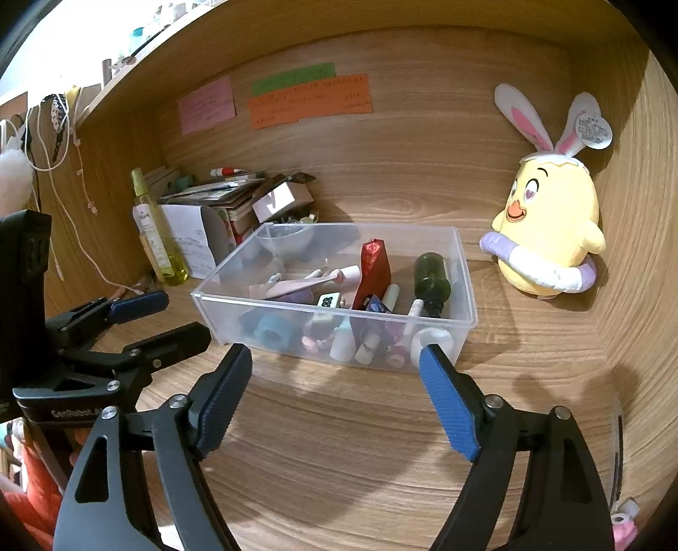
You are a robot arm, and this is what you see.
In this image, the depth of the spot at column 523, row 389 is roughly one hundred seventy-nine millimetres.
Going straight from the spot at column 234, row 470 to the spot at column 456, row 198 covers four hundred thirty-six millimetres.
Relative to the camera, the spot at column 234, row 470 sits at a depth of one hundred sixty-one millimetres.
Straight-line distance, the spot at column 463, row 108 to the spot at column 338, row 282: three hundred three millimetres.
